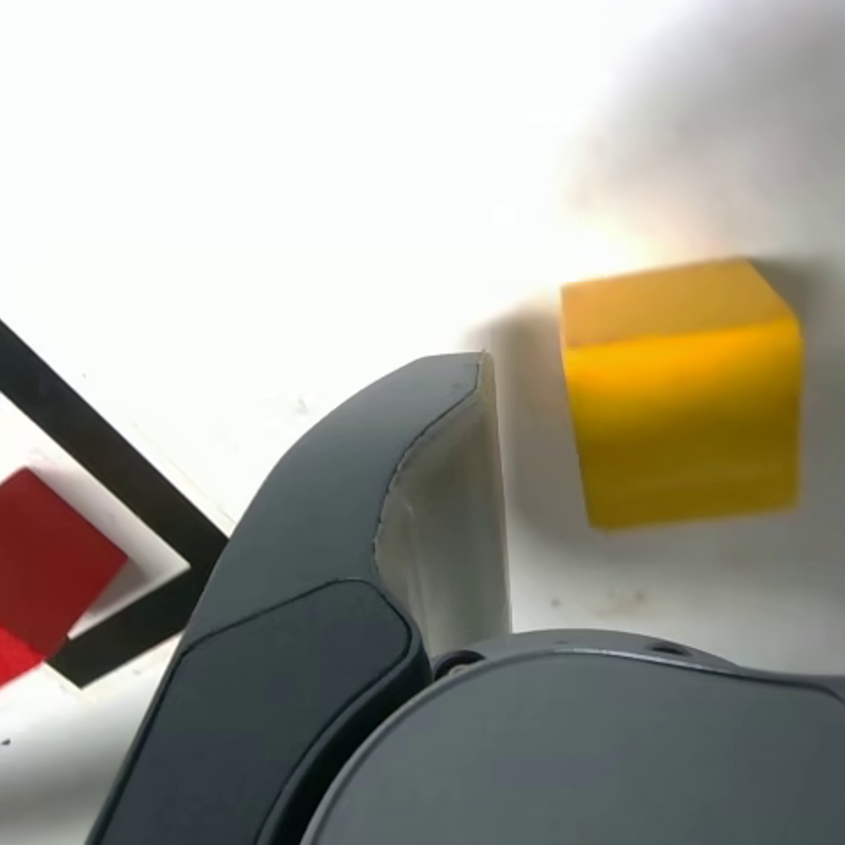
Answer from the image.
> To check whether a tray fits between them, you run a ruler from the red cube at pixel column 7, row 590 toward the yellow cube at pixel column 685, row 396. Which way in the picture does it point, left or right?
Right.
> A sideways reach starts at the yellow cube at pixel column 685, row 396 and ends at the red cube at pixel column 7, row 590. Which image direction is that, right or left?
Left.
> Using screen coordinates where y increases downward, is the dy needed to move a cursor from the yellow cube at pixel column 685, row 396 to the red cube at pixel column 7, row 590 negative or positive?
Positive.
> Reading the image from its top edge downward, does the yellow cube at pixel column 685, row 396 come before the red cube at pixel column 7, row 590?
Yes.
